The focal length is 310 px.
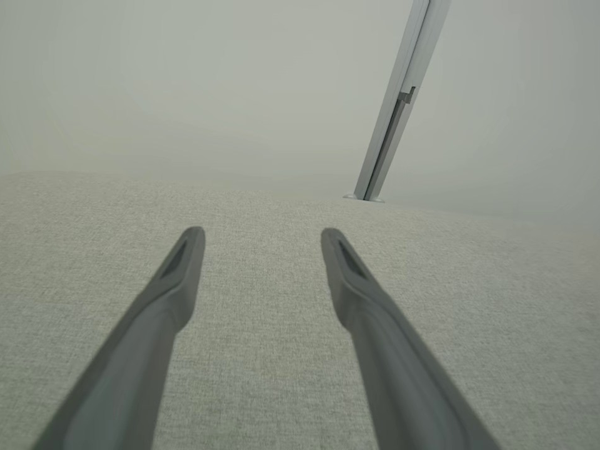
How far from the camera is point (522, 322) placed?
0.28m

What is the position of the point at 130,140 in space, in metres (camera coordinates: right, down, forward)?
(-0.387, -0.194, 0.663)

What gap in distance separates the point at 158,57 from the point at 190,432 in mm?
655

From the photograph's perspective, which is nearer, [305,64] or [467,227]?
[467,227]

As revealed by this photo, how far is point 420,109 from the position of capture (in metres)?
0.68

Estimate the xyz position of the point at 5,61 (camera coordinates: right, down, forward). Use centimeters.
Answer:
(-61.0, -34.0, 55.1)

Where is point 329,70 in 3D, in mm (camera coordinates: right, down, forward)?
(60, -317, 620)

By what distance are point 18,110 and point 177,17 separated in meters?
0.42

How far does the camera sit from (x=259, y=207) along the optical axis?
381 mm

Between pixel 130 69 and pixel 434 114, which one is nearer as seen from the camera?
pixel 130 69

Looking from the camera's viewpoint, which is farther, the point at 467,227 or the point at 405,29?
the point at 405,29

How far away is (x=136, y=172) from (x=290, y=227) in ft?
1.78

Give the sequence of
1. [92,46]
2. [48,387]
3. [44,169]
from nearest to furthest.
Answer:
1. [48,387]
2. [92,46]
3. [44,169]

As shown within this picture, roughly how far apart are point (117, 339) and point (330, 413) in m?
0.16

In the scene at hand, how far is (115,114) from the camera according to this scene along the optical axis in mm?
630

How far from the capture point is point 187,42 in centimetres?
57.0

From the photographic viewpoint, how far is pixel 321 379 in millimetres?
200

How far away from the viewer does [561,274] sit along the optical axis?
36.5cm

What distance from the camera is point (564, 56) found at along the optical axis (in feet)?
2.10

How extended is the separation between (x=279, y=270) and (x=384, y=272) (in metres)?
0.10

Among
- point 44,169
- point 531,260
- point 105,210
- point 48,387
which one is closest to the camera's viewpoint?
point 48,387

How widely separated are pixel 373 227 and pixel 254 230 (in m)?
0.15

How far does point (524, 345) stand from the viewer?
0.26 meters
